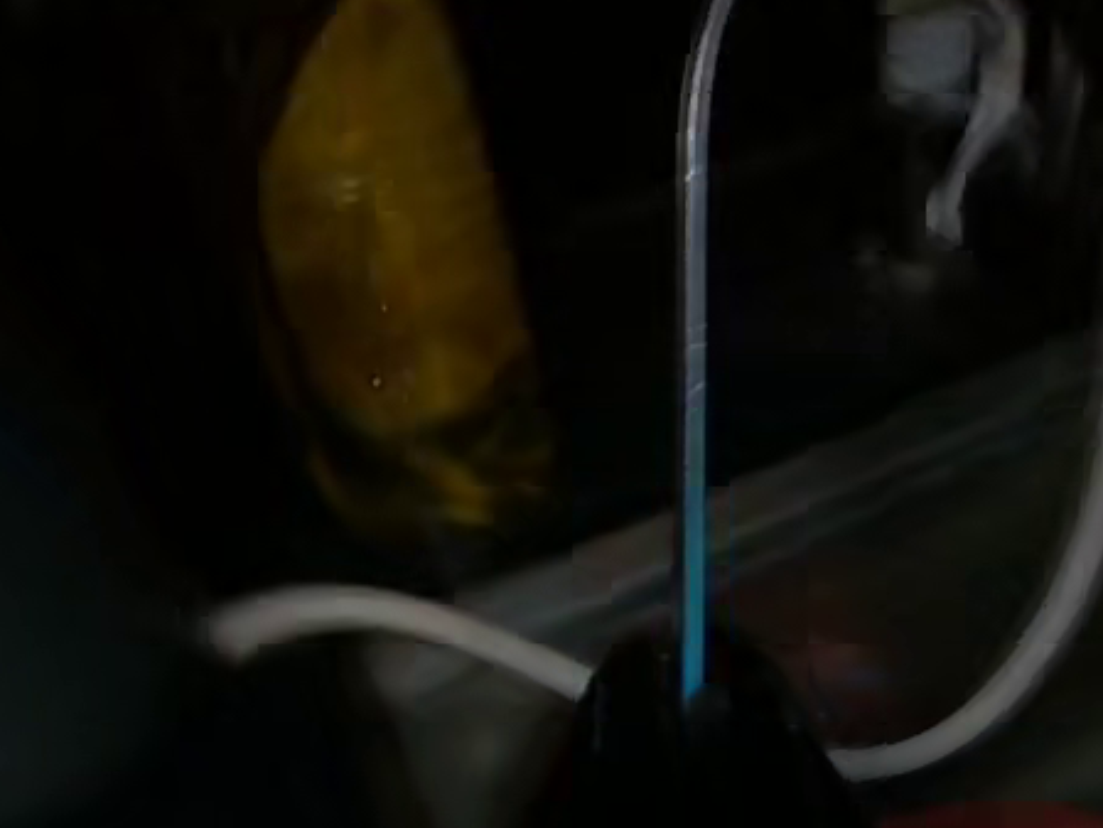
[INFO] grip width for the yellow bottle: 2.8 in
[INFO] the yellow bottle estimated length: 6.1 in
